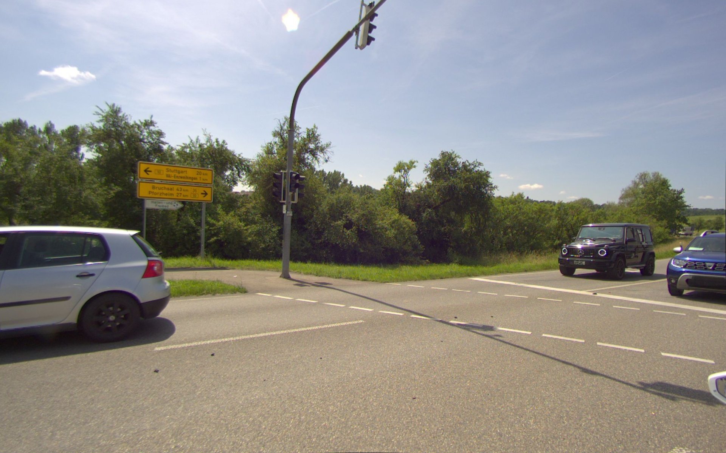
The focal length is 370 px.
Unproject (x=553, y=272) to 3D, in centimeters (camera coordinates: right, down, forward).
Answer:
(708, 158, 1405)

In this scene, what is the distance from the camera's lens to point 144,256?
5775 millimetres

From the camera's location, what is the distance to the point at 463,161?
26.7 meters

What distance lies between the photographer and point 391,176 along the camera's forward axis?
27608 mm

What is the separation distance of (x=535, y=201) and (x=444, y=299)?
2742cm

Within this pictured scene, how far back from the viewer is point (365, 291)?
9.10 meters

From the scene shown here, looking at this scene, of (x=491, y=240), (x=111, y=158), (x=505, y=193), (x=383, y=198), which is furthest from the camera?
(x=505, y=193)

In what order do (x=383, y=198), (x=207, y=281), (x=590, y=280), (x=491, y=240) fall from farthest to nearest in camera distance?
(x=491, y=240), (x=383, y=198), (x=590, y=280), (x=207, y=281)

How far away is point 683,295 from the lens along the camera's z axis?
8.94 m

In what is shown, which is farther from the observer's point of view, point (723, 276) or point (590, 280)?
point (590, 280)

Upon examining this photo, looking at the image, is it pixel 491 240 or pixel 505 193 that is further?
pixel 505 193

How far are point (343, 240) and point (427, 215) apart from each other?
924cm

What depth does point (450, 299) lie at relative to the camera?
8237 mm

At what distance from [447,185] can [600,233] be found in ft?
35.7

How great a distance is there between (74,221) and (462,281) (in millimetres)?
17926

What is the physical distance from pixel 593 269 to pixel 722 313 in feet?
28.4

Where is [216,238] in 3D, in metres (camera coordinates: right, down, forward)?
(-6.87, 0.38, 17.18)

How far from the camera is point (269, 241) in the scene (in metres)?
19.3

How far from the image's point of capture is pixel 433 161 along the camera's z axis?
25.8m

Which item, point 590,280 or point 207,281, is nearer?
point 207,281

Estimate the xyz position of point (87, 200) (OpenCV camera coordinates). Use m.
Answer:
(-10.33, -1.02, 13.80)

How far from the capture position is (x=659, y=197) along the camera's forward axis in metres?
78.8

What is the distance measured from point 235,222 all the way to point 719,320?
15.9 metres
